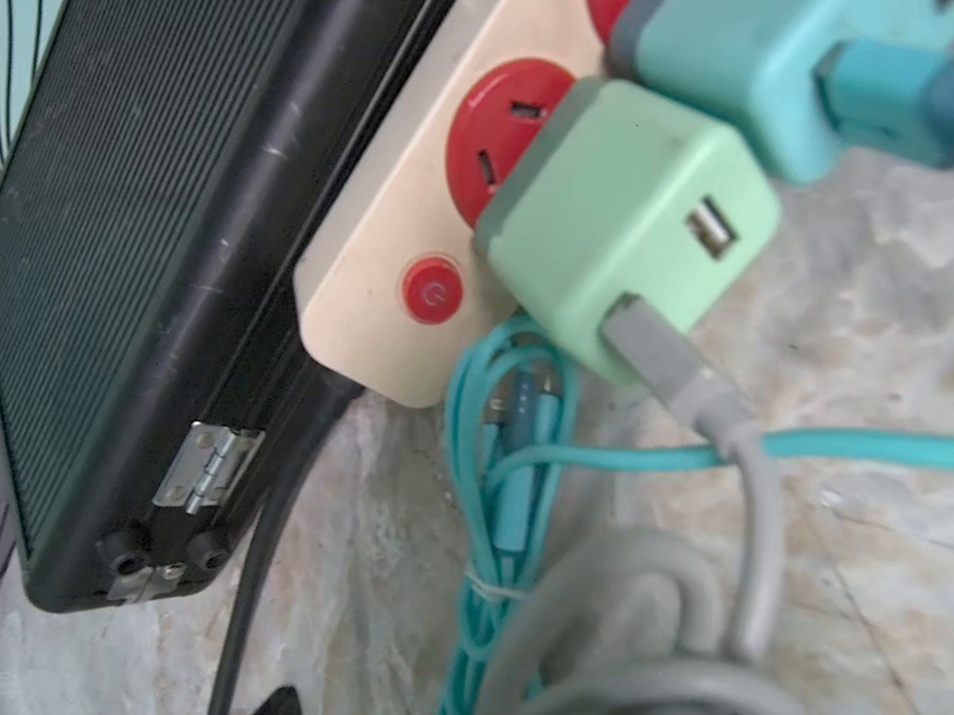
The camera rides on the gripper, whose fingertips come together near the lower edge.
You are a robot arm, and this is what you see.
What is the distance that the fingertips are from the end green charger at pixel (629, 221) in mm? Write numbers in words.
Answer: Eighty-two millimetres.
how far do I still have to push forward to be even with the blue charger at pixel (811, 27)
I need it in mm. Write numbers in words.
Answer: Twenty-eight millimetres.
Which side would I find the blue charger at pixel (811, 27) on relative to my fingers, left or right?
Answer: Right.
